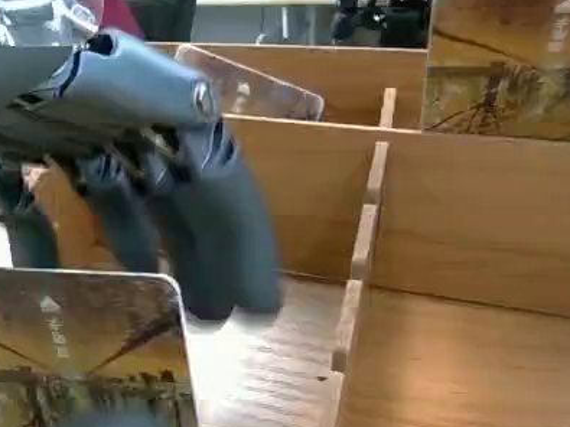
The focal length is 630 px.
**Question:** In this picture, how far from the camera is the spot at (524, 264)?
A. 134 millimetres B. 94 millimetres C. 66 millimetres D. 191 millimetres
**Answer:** D

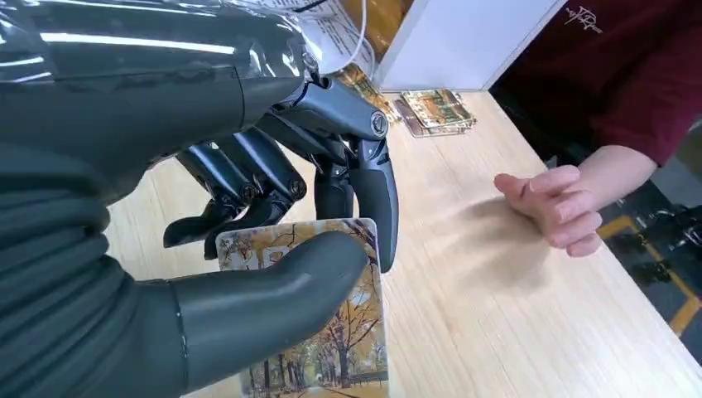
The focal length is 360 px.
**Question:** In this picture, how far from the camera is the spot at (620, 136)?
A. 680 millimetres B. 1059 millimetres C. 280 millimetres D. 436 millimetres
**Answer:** D

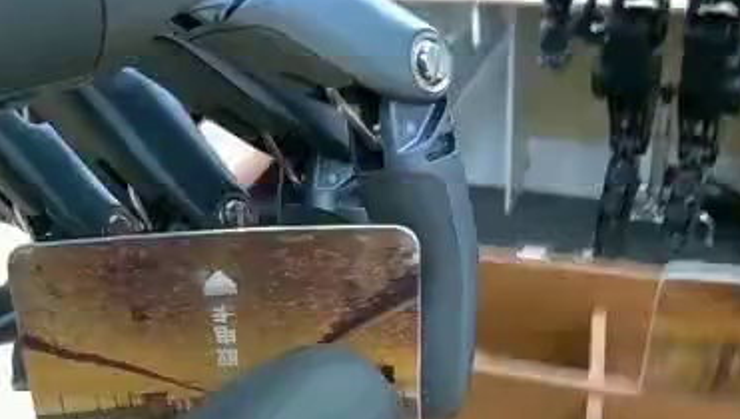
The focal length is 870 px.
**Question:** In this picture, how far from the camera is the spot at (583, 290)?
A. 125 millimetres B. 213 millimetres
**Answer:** B

